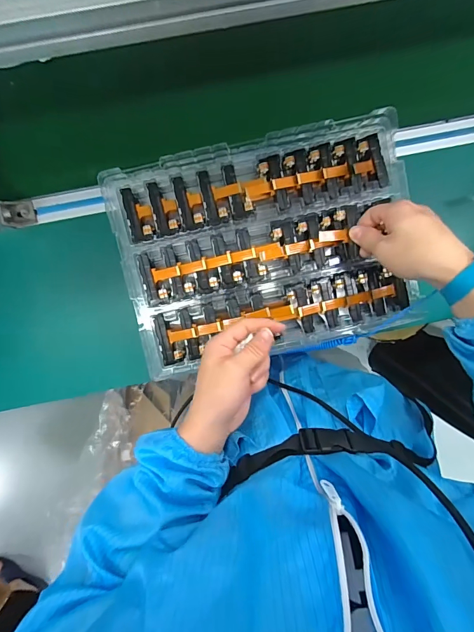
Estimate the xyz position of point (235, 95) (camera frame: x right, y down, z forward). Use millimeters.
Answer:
(-3, -477, 792)

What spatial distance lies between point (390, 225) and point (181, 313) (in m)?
0.28

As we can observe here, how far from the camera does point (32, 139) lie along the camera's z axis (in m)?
0.65

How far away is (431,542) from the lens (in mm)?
231

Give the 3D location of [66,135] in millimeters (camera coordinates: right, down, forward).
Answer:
(-323, -341, 695)

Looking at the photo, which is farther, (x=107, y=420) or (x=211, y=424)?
(x=107, y=420)

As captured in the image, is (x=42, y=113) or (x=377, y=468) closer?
(x=377, y=468)

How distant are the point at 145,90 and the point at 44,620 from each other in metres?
0.84

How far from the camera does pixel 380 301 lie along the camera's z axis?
1.641ft

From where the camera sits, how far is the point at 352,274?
0.49 metres

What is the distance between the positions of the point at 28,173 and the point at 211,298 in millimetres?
465

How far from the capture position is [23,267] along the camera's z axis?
72.3cm

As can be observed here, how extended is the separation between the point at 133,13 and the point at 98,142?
565 millimetres

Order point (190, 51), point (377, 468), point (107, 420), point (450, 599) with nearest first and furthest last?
1. point (450, 599)
2. point (377, 468)
3. point (190, 51)
4. point (107, 420)

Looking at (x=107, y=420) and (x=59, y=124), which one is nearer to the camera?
(x=59, y=124)

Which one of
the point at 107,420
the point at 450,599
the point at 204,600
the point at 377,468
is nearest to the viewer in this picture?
the point at 450,599

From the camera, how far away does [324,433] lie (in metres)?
0.40

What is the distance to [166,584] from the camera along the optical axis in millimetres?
240

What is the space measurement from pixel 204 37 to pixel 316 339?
63.1 centimetres

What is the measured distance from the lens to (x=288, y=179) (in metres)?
0.47

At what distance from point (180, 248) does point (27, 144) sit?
0.41 m

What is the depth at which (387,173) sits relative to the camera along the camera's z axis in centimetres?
47.8

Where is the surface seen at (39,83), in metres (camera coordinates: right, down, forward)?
(-0.329, -0.386, 0.610)
